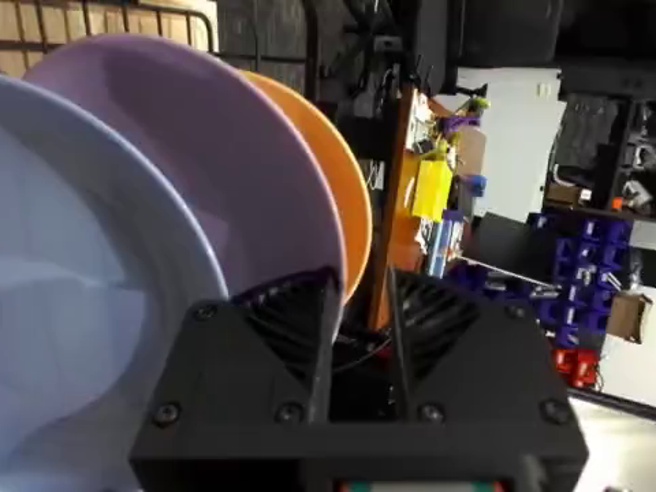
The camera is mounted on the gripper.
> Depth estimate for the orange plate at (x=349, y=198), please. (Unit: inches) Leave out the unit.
11.5
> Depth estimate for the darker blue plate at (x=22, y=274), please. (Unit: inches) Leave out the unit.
7.8
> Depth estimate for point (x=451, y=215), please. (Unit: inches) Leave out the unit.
80.1
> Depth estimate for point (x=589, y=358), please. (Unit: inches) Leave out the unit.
154.8
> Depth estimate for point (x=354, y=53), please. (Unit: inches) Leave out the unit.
122.8
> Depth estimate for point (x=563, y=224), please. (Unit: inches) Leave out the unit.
149.9
